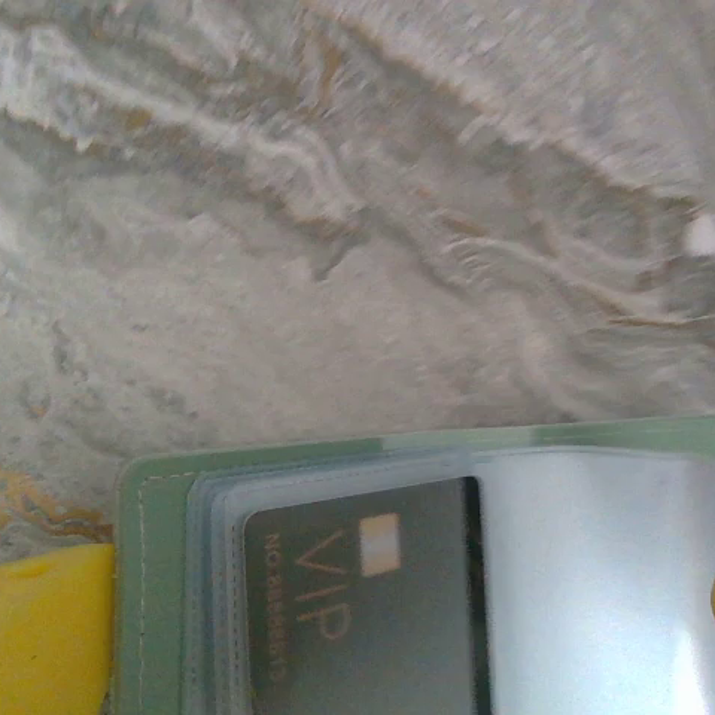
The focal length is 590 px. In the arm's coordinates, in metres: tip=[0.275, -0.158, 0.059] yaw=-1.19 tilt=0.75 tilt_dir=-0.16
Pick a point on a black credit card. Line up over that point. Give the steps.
Black credit card: at (364, 598)
Where the gripper would land: (383, 562)
Error right in the image ≈ -0.004 m
Error up in the image ≈ -0.006 m
Image right, in the arm's axes = (cos(yaw), sin(yaw)) = (cos(-1.19), sin(-1.19)) = (0.372, -0.928)
Image up, in the arm's axes = (-sin(yaw), cos(yaw)) = (0.928, 0.372)
Move = error right × image right + error up × image up = -0.004 × (0.372, -0.928) + (-0.006) × (0.928, 0.372) = (-0.007, 0.001) m
Goal = tip + move = (0.275, -0.158) + (-0.007, 0.001) = (0.268, -0.157) m
Distance to move = √((-0.007)² + 0.001²) = 0.007 m
Lined up already (within 0.02 m)? 0.007 < 0.02, so yes
